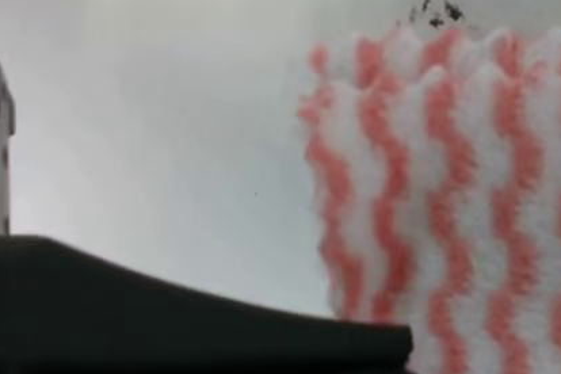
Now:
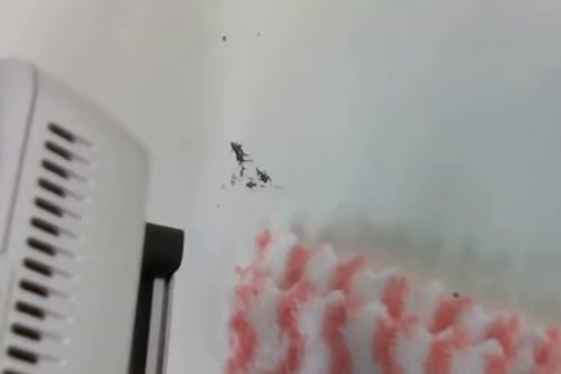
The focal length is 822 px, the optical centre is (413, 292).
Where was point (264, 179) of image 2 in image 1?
[455, 16]
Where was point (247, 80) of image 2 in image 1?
out of view
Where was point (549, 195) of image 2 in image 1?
out of view
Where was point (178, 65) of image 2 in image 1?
out of view
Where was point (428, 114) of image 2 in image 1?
out of view
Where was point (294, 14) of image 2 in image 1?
out of view
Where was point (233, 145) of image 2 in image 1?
out of view
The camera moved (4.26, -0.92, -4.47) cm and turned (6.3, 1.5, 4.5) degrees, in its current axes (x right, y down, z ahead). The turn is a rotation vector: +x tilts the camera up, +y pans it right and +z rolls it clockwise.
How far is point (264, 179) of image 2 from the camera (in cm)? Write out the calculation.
Same point in image 1: (455, 16)
Lens distortion: small
With the camera's turn undone = (455, 16) rotated by (-6.3, -1.5, -4.5) degrees = (415, 112)
Parallax in x = 415 - 264 = 151 px
Pixels from centre = 415 - 413 = 2 px
Depth = (focal length · move right - pixels from centre · move ahead) / parallax = (822 · 4.26 - 2 · (-4.47)) / 151 = (3501.72 - (-8.94)) / 151 = 3510.66 / 151 = 23.2 cm
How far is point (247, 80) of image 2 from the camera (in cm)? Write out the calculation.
Same point in image 1: out of view, so can't triangulate
Depth by eye ≈ 23.3 cm
